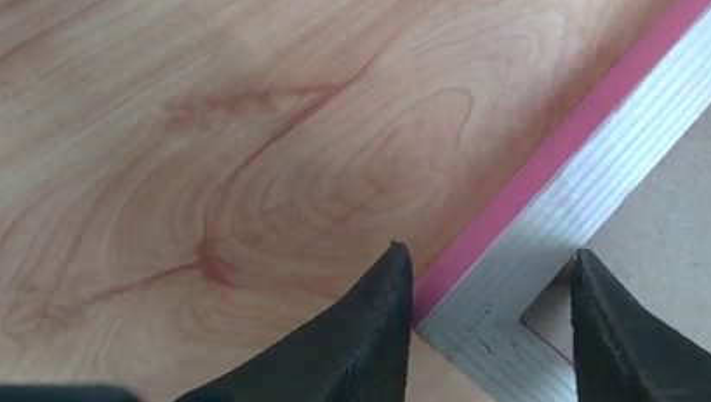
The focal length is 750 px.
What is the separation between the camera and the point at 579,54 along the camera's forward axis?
0.15m

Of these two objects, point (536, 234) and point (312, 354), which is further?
point (536, 234)

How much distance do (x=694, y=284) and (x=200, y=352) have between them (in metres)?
0.10

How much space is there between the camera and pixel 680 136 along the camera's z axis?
146 millimetres

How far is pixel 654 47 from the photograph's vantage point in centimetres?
14.2

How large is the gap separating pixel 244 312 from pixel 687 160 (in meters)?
0.10

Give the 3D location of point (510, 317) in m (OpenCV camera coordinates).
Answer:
(0.030, 0.023, 0.146)

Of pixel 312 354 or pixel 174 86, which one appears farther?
pixel 174 86

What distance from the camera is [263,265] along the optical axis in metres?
0.15

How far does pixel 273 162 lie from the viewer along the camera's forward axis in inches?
5.93

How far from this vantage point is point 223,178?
15.1 centimetres

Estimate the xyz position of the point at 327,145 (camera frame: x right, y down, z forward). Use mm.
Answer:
(-5, -11, 151)

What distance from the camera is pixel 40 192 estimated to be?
0.15 meters

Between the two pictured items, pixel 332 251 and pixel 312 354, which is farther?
pixel 332 251

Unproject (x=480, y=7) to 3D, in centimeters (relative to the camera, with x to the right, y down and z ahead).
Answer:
(2.5, -3.9, 14.7)

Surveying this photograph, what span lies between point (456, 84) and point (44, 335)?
0.09 m

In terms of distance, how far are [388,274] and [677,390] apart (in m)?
0.06

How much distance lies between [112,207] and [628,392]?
0.10 m

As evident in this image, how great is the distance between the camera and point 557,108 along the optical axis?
0.497ft

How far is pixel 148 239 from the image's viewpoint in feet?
0.50
